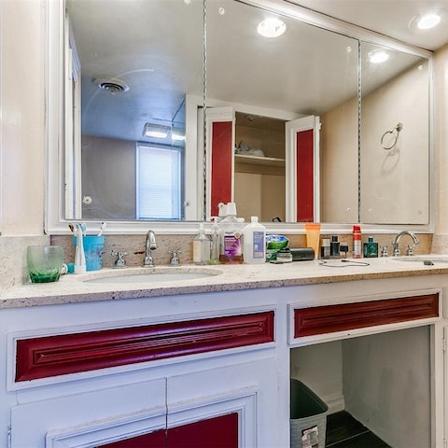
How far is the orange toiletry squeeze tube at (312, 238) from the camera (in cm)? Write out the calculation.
Edge pixels: (315, 222), (315, 258)
Actual size across the line of sight ≈ 18.0 cm
Size in the image = 258 − 222 = 36 px
Focal length ≈ 330 px
Distance = focal length × actual size ÷ size in the image = 330 × 18.0 ÷ 36 = 165.0 cm
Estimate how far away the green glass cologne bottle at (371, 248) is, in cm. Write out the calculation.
Edge pixels: (370, 236), (370, 257)
Actual size across the line of sight ≈ 11.5 cm
Size in the image = 257 − 236 = 21 px
Distance = focal length × actual size ÷ size in the image = 330 × 11.5 ÷ 21 = 180.7 cm
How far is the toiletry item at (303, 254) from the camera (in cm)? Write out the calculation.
Edge pixels: (291, 254), (314, 253)
Actual size across the line of sight ≈ 10.9 cm
Size in the image = √((314 − 291)² + (254 − 253)²) = 23 px
Distance = focal length × actual size ÷ size in the image = 330 × 10.9 ÷ 23 = 156.4 cm
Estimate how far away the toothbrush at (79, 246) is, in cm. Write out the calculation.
Edge pixels: (80, 223), (79, 274)
Actual size across the line of sight ≈ 17.2 cm
Size in the image = √((80 − 79)² + (274 − 223)²) = 51 px
Distance = focal length × actual size ÷ size in the image = 330 × 17.2 ÷ 51 = 111.3 cm
